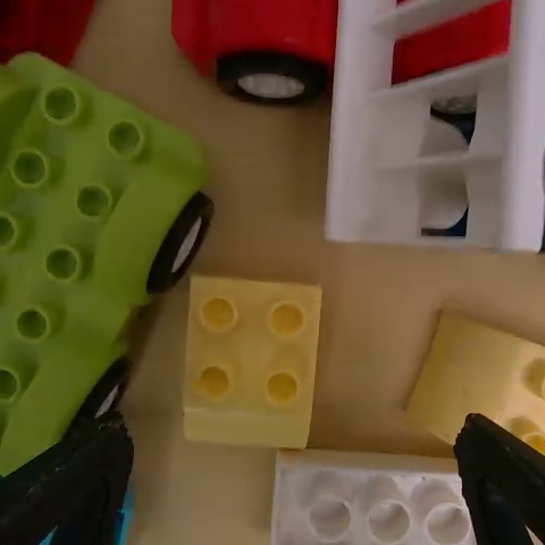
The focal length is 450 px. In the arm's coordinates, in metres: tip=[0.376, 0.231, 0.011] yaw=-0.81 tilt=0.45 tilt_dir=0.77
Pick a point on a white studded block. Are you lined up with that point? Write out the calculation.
White studded block: pixel (371, 506)
Where the gripper would land: (292, 416)
Offset right in the image ≈ 0.021 m
Offset up in the image ≈ -0.027 m
Image right, in the arm's axes = (cos(yaw), sin(yaw)) = (cos(-0.81), sin(-0.81)) = (0.689, -0.724)
Image up, in the arm's axes = (-sin(yaw), cos(yaw)) = (0.724, 0.689)
Move = offset right × image right + offset up × image up = 0.021 × (0.689, -0.724) + (-0.027) × (0.724, 0.689) = (-0.005, -0.034) m
New position = tip + move = (0.376, 0.231) + (-0.005, -0.034) = (0.371, 0.197) m
Distance to move = √((-0.005)² + (-0.034)²) = 0.034 m
Lined up (within 0.02 m)? 0.034 ≥ 0.02, so no
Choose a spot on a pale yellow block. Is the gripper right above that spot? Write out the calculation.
Pale yellow block: pixel (252, 362)
Where the gripper would land: (292, 416)
Offset right in the image ≈ -0.010 m
Offset up in the image ≈ 0.014 m
Image right, in the arm's axes = (cos(yaw), sin(yaw)) = (cos(-0.81), sin(-0.81)) = (0.689, -0.724)
Image up, in the arm's axes = (-sin(yaw), cos(yaw)) = (0.724, 0.689)
Move = offset right × image right + offset up × image up = -0.010 × (0.689, -0.724) + 0.014 × (0.724, 0.689) = (0.003, 0.017) m
New position = tip + move = (0.376, 0.231) + (0.003, 0.017) = (0.379, 0.248) m
Distance to move = √(0.003² + 0.017²) = 0.017 m
Lined up (within 0.02 m)? 0.017 < 0.02, so yes
